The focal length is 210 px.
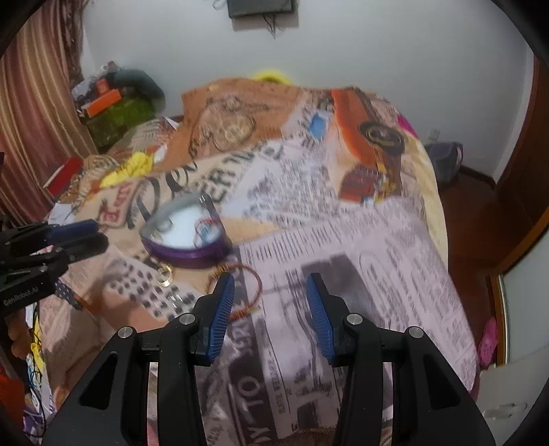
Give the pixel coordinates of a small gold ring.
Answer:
[164,276]

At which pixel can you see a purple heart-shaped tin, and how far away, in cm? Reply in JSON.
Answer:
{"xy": [187, 256], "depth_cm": 20.5}

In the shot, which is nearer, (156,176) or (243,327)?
(243,327)

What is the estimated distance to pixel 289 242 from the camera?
0.786 ft

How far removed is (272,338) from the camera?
6.17 inches

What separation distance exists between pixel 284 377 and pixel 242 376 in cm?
3.0

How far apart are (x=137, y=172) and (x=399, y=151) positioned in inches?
30.44

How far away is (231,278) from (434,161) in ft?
4.69

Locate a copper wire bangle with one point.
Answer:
(240, 292)

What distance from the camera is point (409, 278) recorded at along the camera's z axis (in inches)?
7.25

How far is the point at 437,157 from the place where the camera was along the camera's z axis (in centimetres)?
96.8

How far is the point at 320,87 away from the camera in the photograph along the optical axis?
45.09 inches

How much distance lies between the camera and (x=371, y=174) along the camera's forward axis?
1.032ft

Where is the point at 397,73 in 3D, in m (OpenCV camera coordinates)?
(0.823, -0.974, 0.887)

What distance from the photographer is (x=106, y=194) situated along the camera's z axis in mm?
341

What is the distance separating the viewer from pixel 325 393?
0.12 metres

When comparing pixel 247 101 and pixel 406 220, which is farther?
pixel 247 101

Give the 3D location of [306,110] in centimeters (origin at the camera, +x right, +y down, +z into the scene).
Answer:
(11.3, -34.2, 54.8)

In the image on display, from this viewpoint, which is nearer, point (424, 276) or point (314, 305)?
point (314, 305)

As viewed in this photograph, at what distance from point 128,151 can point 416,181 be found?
120.8cm
